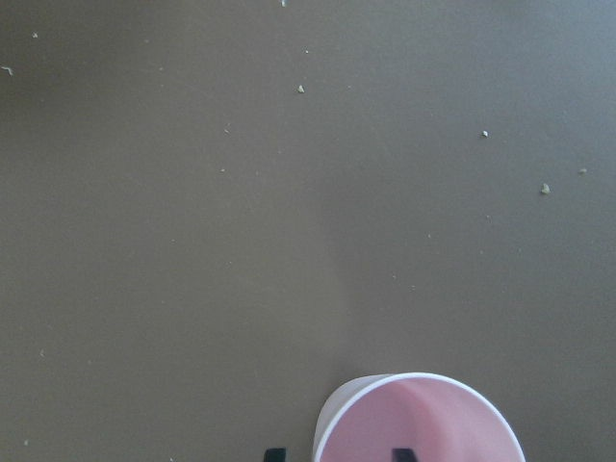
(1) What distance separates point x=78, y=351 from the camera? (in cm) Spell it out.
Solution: Twenty-two centimetres
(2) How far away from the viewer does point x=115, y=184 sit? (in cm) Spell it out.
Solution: Twenty-four centimetres
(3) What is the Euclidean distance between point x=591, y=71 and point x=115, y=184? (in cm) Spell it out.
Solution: Thirty centimetres
